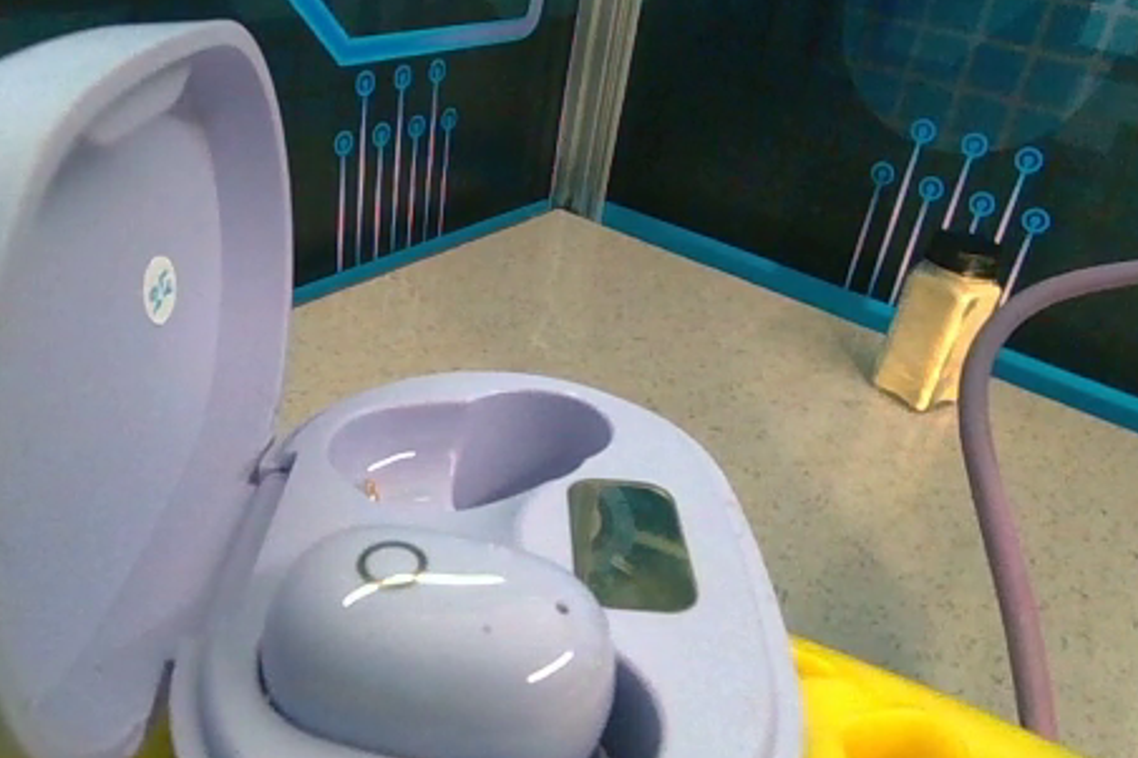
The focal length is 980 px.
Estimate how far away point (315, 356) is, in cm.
58.5
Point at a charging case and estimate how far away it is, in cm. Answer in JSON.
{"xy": [59, 512], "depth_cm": 6.6}
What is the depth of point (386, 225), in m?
0.738
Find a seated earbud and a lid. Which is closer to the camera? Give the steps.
Seated earbud: at (456, 656), depth ≈ 5.2 cm
Lid: at (960, 253), depth ≈ 57.0 cm
Comparison: 5.2 < 57.0
Closer: seated earbud
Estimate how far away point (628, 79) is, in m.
0.852
